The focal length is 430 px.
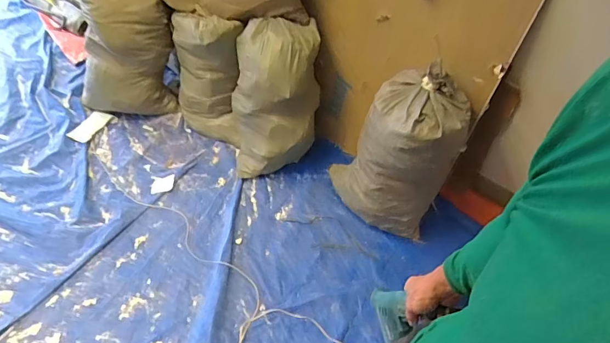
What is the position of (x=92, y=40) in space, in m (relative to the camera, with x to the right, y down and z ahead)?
(-0.872, -0.539, 1.767)

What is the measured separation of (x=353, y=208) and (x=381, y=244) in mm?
172

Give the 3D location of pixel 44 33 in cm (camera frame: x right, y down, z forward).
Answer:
(-140.2, -74.2, 231.6)

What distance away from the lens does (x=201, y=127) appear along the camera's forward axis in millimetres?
1900

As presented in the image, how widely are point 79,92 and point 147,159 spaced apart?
547 millimetres

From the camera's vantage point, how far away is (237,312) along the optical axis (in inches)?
58.81

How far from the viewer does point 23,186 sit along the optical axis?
1781 millimetres

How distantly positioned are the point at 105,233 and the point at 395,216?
1.103 m

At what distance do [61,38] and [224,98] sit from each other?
1157 mm

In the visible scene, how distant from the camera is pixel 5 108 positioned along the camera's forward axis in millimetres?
2034

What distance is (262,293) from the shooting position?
5.054ft

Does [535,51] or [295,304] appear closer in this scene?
[535,51]

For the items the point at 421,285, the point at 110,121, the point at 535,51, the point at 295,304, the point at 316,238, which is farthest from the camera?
the point at 110,121

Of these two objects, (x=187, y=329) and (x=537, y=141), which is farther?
(x=537, y=141)

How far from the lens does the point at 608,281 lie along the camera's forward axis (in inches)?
8.99

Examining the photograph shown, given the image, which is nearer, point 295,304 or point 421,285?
point 421,285

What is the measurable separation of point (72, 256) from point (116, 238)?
159mm

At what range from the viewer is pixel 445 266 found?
0.700 metres

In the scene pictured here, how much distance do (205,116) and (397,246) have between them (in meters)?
0.967

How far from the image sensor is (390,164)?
1.432 meters

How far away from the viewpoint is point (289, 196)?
177.2 centimetres

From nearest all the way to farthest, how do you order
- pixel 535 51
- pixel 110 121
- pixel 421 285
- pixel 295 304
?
pixel 421 285 → pixel 535 51 → pixel 295 304 → pixel 110 121

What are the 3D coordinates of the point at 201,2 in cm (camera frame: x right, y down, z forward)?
(-40.2, -65.4, 166.6)
